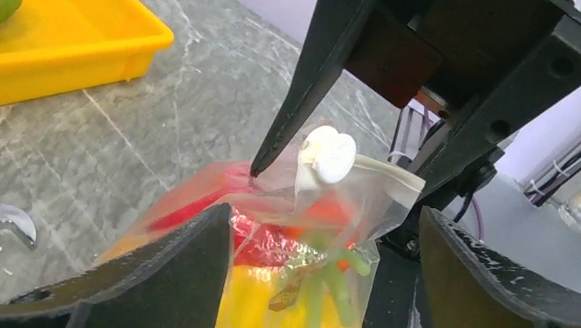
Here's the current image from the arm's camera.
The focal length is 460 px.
[request] Depth reading at the spot at (x=4, y=49)? A rough figure will do.
[reply] Depth: 0.46 meters.
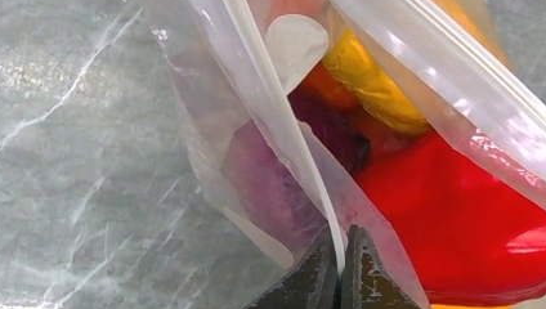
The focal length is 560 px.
[request] Depth reading at the spot at (x=94, y=103)? A rough figure will do.
[reply] Depth: 0.29 meters.
